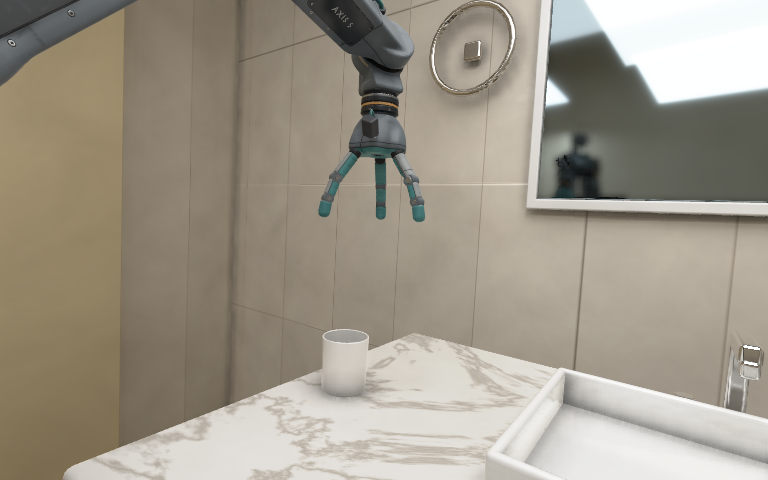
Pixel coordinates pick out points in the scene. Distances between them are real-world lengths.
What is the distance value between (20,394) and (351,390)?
1361 mm

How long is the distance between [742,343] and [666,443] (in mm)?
145

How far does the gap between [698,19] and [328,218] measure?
4.096ft

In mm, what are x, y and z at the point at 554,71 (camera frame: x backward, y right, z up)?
(-1080, 462, 457)

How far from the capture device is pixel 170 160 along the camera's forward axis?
5.684ft

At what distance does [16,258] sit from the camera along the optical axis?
1.253 meters

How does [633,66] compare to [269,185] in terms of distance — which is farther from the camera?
[269,185]

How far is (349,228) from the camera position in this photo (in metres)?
1.553

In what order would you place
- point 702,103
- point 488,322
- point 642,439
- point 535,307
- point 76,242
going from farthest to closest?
point 76,242, point 488,322, point 535,307, point 702,103, point 642,439

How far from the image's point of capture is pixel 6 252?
1233 mm

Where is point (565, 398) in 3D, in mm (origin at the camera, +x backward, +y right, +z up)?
(-564, 257, -224)

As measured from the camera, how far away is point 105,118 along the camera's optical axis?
4.645 feet

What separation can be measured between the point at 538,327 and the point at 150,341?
5.170 feet

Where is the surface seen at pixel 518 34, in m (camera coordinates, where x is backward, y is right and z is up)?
(-1.157, 0.390, 0.596)

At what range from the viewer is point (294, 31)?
1718mm

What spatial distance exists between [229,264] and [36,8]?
1871mm

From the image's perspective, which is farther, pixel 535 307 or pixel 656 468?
pixel 535 307

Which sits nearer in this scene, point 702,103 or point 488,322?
point 702,103

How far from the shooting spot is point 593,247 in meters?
1.052

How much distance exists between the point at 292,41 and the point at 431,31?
705 mm

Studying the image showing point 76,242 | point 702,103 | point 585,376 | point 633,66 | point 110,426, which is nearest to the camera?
point 585,376

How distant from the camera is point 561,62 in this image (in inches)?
42.11

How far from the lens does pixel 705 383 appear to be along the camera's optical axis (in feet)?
3.018
